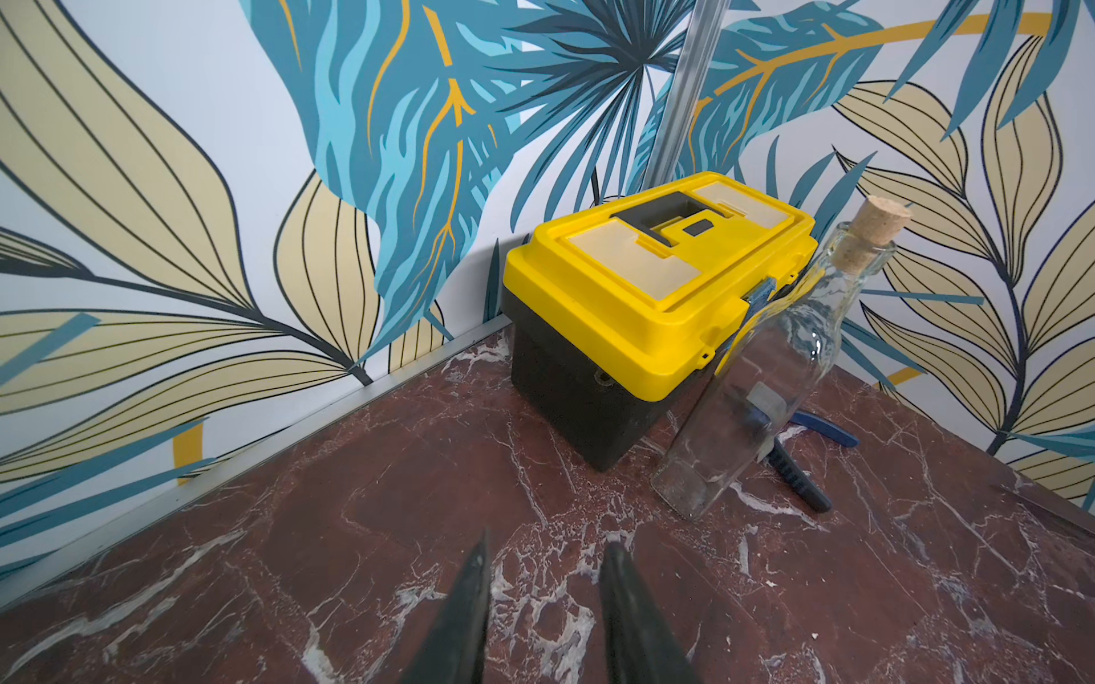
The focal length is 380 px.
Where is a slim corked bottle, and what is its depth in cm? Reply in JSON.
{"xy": [777, 362], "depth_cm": 24.7}
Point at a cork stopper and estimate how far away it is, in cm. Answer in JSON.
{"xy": [880, 219], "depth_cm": 19.8}
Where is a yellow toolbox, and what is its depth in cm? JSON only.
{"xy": [629, 281], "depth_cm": 29.1}
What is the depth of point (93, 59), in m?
0.19
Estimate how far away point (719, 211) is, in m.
0.42
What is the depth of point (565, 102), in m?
0.45
